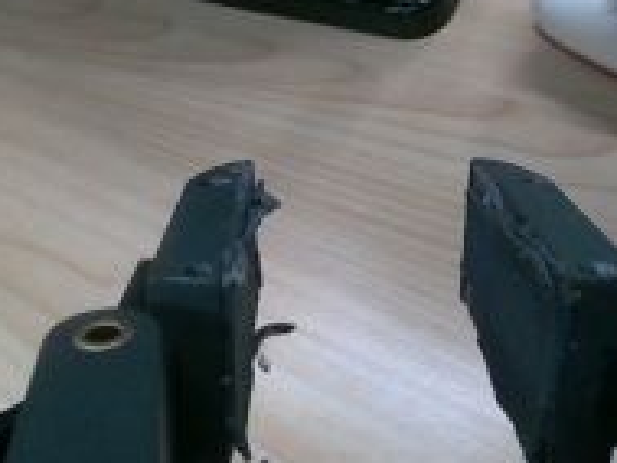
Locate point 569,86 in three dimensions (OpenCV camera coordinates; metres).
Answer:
(0.074, -0.041, 0.197)

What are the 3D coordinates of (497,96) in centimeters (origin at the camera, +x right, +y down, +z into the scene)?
(5.5, -3.9, 20.3)

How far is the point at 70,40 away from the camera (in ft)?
0.912

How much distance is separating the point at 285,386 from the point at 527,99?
0.104 meters

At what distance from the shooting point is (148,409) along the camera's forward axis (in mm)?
61

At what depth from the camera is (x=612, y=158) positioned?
183 mm

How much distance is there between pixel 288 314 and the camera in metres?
0.191

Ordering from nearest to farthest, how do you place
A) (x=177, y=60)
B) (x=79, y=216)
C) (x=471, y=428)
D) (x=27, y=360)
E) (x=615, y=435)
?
(x=615, y=435)
(x=471, y=428)
(x=27, y=360)
(x=79, y=216)
(x=177, y=60)

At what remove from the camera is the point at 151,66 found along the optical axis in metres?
0.256

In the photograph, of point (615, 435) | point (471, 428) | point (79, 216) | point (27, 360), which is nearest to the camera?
point (615, 435)

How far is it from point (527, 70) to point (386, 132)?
45 mm

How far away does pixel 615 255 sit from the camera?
2.99 inches

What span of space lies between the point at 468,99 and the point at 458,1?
0.039 meters

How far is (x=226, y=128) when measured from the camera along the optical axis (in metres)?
0.230

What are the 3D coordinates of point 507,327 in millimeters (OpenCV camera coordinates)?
(24, 12, 88)

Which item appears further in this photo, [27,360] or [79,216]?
[79,216]

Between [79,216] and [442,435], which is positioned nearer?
[442,435]

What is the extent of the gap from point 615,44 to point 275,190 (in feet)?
0.328

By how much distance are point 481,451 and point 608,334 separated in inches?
3.75

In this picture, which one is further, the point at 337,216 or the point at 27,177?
the point at 27,177

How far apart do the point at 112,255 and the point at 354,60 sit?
0.322 ft

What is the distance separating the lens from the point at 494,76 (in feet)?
0.679

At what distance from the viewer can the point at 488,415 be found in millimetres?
164
